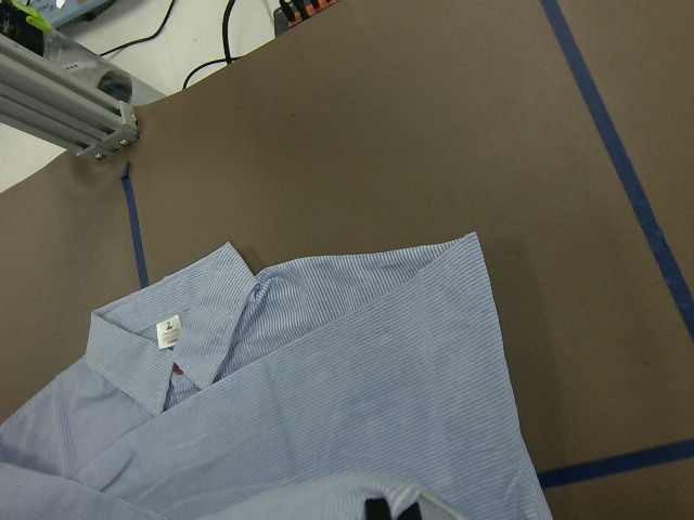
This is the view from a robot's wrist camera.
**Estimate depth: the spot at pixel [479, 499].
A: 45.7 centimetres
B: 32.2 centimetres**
B

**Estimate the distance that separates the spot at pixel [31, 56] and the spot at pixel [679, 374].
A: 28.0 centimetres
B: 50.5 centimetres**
B

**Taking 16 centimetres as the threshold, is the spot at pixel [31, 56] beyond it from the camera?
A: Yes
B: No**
A

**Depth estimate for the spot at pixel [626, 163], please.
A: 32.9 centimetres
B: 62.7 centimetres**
A

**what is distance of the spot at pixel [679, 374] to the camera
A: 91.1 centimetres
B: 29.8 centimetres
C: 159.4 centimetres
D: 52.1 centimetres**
B

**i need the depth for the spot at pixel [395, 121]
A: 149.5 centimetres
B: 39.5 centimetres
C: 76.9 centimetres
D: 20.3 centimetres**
B

